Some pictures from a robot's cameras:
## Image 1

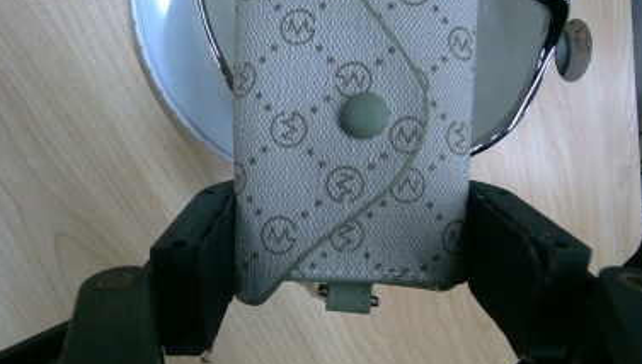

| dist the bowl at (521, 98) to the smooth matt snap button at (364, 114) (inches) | 3.3 |
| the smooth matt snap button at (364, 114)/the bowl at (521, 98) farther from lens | bowl |
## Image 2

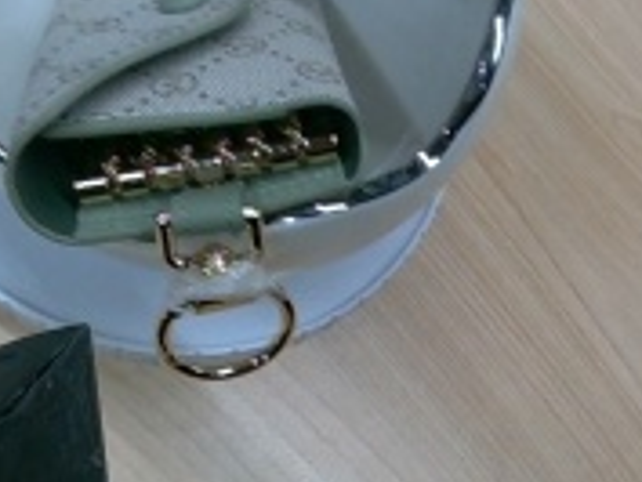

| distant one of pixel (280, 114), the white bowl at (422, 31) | white bowl at (422, 31) |
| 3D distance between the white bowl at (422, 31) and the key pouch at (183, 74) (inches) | 2.5 |
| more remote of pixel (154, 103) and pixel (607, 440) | pixel (607, 440) |
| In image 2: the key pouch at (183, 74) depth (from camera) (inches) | 6.0 |
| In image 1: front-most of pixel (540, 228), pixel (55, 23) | pixel (540, 228) |
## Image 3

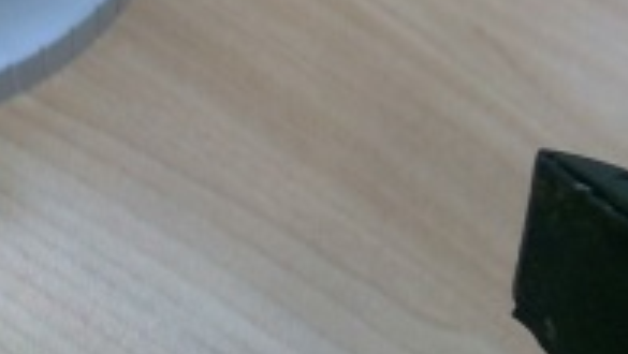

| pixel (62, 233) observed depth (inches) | 6.8 |
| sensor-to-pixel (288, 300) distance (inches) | 7.3 |
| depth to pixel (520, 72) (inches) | 9.4 |
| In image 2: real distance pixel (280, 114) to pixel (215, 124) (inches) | 0.6 |
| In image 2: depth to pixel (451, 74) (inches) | 6.6 |
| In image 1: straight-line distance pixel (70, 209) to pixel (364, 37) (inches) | 6.2 |
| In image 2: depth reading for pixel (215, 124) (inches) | 5.7 |
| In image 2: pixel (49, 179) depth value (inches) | 5.8 |
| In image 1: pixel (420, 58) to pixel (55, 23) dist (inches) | 6.2 |
